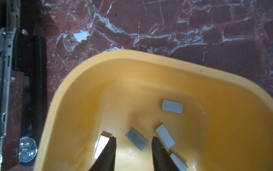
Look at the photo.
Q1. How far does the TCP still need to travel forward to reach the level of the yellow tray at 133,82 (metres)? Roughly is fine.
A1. 0.05 metres.

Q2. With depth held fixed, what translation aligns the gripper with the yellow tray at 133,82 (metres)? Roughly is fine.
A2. Right 0.00 metres / up 0.04 metres.

